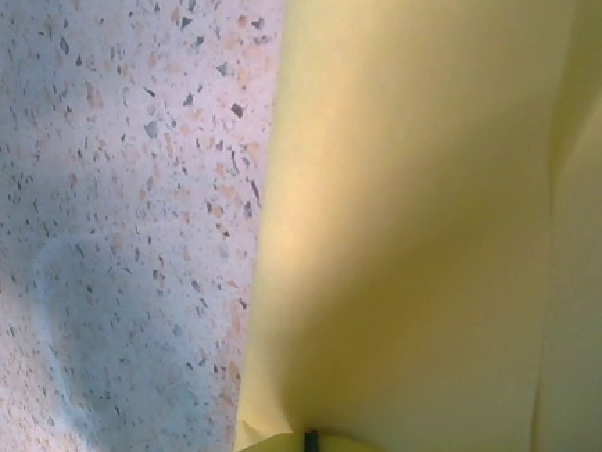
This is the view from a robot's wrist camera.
How far back from the lens is the spot at (x=25, y=125)? Answer: 15.8 cm
what depth is the spot at (x=224, y=269) at Answer: 10.3 cm
From where this photo was taken, how far away is the spot at (x=0, y=388)? Answer: 23.6 cm
how far the spot at (x=224, y=269) from the spot at (x=60, y=348) Answer: 10.0 cm
What distance is the spot at (x=60, y=348) from the camera at? Answer: 17.3 cm
